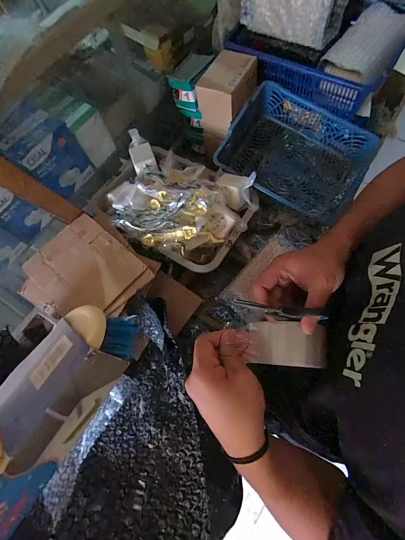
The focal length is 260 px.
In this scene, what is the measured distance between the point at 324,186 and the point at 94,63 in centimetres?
59.7

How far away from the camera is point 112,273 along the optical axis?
488 mm

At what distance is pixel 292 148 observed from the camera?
63.7 centimetres

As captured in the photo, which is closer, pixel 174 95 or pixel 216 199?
pixel 216 199

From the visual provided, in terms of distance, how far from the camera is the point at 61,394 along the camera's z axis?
0.164 m

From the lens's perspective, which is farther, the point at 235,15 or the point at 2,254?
the point at 235,15

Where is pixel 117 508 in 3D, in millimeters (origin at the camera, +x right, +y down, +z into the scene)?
(-105, 298, 317)

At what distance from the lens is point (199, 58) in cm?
61.0

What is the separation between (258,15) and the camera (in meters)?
0.543

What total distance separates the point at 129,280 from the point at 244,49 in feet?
1.731

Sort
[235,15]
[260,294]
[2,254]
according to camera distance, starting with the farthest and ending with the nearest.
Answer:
1. [235,15]
2. [2,254]
3. [260,294]

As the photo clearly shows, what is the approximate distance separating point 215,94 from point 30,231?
1.495ft

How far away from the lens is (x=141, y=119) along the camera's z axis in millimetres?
676

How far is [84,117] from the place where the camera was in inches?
20.98

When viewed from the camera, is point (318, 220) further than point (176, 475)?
Yes

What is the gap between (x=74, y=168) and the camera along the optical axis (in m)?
0.540

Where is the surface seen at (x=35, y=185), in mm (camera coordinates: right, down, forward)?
(-276, -138, 456)

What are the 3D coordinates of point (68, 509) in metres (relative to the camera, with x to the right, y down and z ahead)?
(-0.168, 0.304, 0.326)

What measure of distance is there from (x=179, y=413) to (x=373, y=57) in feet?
2.344

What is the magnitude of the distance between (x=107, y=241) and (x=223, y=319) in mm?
279

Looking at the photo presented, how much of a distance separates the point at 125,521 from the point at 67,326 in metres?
0.284

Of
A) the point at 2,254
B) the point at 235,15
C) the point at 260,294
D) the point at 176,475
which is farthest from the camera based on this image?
the point at 235,15

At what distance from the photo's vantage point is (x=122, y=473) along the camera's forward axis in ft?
1.126
